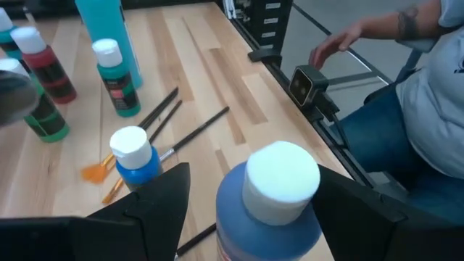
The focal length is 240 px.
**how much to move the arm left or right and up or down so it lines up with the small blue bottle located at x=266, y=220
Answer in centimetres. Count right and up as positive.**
[0.4, -1.5]

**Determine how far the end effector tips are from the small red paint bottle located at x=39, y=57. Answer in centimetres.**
32.9

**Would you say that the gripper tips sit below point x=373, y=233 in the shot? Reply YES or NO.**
NO

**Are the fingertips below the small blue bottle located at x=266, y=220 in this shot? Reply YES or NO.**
NO

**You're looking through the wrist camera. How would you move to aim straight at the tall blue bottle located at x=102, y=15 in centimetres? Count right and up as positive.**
[-16.6, 9.2]

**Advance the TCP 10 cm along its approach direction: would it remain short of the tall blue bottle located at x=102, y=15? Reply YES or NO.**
YES

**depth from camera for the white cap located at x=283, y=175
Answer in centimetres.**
9.4

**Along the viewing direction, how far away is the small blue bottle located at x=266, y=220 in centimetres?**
10.1

